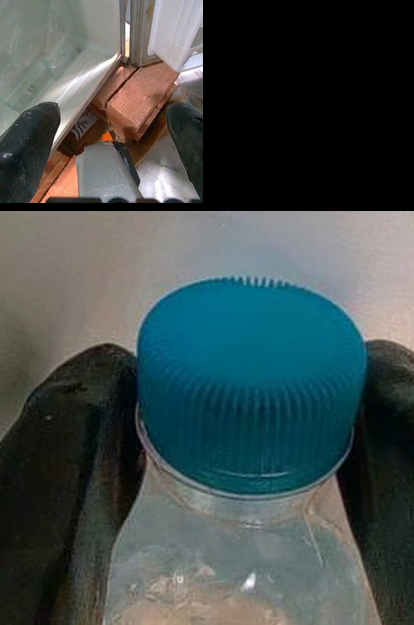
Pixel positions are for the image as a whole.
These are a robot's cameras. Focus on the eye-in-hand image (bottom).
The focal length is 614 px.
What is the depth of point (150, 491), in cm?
9.0
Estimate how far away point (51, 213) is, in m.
0.093
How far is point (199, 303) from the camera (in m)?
0.086
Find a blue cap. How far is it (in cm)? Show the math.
Location: (252, 381)
Edge pixels: (138, 386), (364, 386)
Apparent span = 364 - 138 = 226 px
Physical span: about 3.0 cm
Depth = focal length * physical span / apparent span = 614 * 3.0 / 226 = 8.2 cm
